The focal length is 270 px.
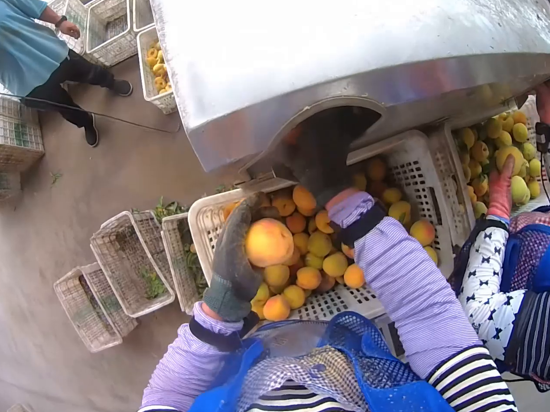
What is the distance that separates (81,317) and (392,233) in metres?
1.936

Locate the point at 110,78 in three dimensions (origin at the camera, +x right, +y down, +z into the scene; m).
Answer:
(-1.016, -0.802, 1.280)

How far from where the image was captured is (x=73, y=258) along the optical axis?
1.694 m

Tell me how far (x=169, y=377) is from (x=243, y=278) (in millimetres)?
186

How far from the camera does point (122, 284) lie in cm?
133.6

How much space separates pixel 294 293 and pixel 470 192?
59.8cm

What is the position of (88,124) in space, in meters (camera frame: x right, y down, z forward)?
(-1.269, -0.568, 1.427)

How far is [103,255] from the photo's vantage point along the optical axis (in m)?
1.313

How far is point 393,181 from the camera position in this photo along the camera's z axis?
27.30 inches

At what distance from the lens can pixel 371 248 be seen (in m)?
0.305

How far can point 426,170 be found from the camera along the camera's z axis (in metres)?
0.527

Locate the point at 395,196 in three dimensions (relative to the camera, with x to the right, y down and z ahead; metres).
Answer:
(0.317, -0.026, 0.649)

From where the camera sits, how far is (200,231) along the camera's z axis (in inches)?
19.85

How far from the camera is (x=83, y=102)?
4.434 ft

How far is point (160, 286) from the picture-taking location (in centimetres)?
151.2

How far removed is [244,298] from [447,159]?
0.567 metres

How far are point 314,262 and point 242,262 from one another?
0.416 m
